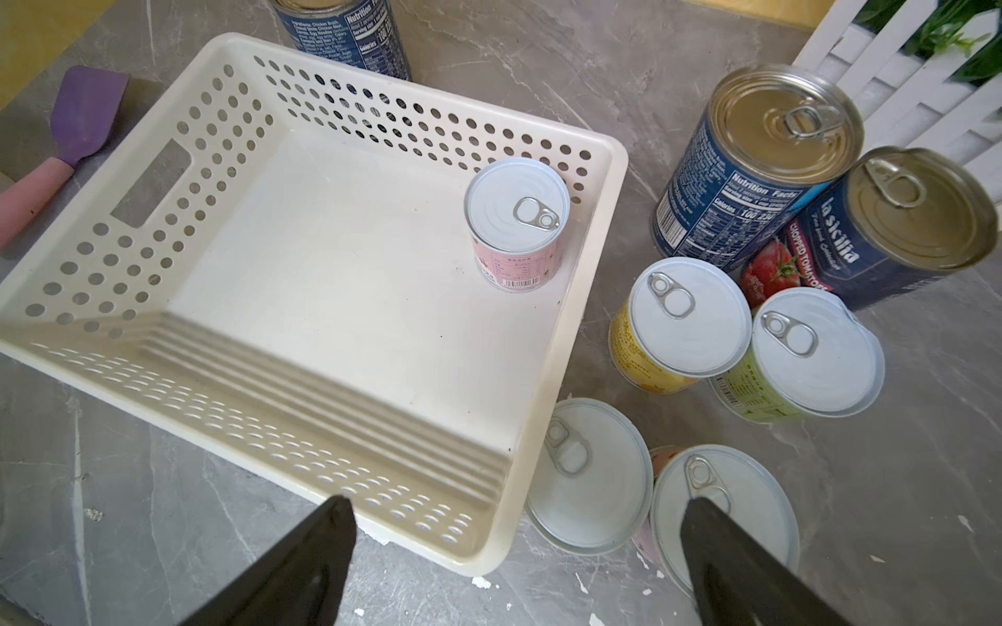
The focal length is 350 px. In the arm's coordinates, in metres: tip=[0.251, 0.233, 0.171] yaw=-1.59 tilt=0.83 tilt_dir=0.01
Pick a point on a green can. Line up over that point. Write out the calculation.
Green can: at (809, 370)
Where the gripper would land: (517, 490)
Error right in the image ≈ 0.174 m
Error up in the image ≈ 0.061 m
Image right, in the arm's axes = (cos(yaw), sin(yaw)) = (cos(-1.59), sin(-1.59)) = (-0.019, -1.000)
Image up, in the arm's axes = (-sin(yaw), cos(yaw)) = (1.000, -0.019)
Move = error right × image right + error up × image up = 0.174 × (-0.019, -1.000) + 0.061 × (1.000, -0.019) = (0.058, -0.175) m
Target = tip + move = (0.251, 0.233) + (0.058, -0.175) = (0.309, 0.058) m
Length of the move = √(0.058² + (-0.175)²) = 0.184 m
Lined up before the move (within 0.02 m)? 0.184 ≥ 0.02, so no
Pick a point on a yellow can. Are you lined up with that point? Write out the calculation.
Yellow can: at (680, 329)
Where the gripper would land: (517, 490)
Error right in the image ≈ 0.100 m
Error up in the image ≈ 0.085 m
Image right, in the arm's axes = (cos(yaw), sin(yaw)) = (cos(-1.59), sin(-1.59)) = (-0.019, -1.000)
Image up, in the arm's axes = (-sin(yaw), cos(yaw)) = (1.000, -0.019)
Move = error right × image right + error up × image up = 0.100 × (-0.019, -1.000) + 0.085 × (1.000, -0.019) = (0.083, -0.102) m
Target = tip + move = (0.251, 0.233) + (0.083, -0.102) = (0.334, 0.131) m
Length of the move = √(0.083² + (-0.102)²) = 0.132 m
Lined up (within 0.02 m)? 0.132 ≥ 0.02, so no
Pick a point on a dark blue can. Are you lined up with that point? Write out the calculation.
Dark blue can: at (349, 33)
Where the gripper would land: (517, 490)
Error right in the image ≈ -0.129 m
Error up in the image ≈ 0.294 m
Image right, in the arm's axes = (cos(yaw), sin(yaw)) = (cos(-1.59), sin(-1.59)) = (-0.019, -1.000)
Image up, in the arm's axes = (-sin(yaw), cos(yaw)) = (1.000, -0.019)
Move = error right × image right + error up × image up = -0.129 × (-0.019, -1.000) + 0.294 × (1.000, -0.019) = (0.296, 0.123) m
Target = tip + move = (0.251, 0.233) + (0.296, 0.123) = (0.547, 0.356) m
Length of the move = √(0.296² + 0.123²) = 0.321 m
Lined up (within 0.02 m)? 0.321 ≥ 0.02, so no
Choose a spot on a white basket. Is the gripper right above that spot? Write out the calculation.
White basket: at (290, 320)
Where the gripper would land: (517, 490)
Error right in the image ≈ -0.191 m
Error up in the image ≈ 0.112 m
Image right, in the arm's axes = (cos(yaw), sin(yaw)) = (cos(-1.59), sin(-1.59)) = (-0.019, -1.000)
Image up, in the arm's axes = (-sin(yaw), cos(yaw)) = (1.000, -0.019)
Move = error right × image right + error up × image up = -0.191 × (-0.019, -1.000) + 0.112 × (1.000, -0.019) = (0.116, 0.189) m
Target = tip + move = (0.251, 0.233) + (0.116, 0.189) = (0.367, 0.422) m
Length of the move = √(0.116² + 0.189²) = 0.222 m
Lined up (within 0.02 m)? 0.222 ≥ 0.02, so no
